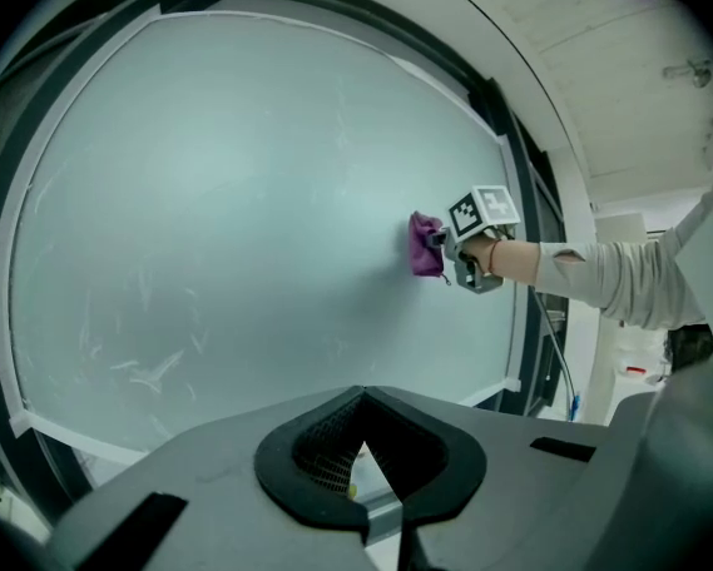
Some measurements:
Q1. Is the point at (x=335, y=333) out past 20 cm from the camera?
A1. yep

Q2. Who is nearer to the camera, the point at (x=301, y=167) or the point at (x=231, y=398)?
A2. the point at (x=231, y=398)

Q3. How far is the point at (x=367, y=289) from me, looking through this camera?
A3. 36.7 cm

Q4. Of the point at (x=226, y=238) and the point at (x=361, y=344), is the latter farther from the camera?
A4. yep

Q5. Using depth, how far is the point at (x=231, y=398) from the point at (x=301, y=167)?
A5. 42.9 cm

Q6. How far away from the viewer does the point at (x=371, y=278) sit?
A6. 37.1 cm

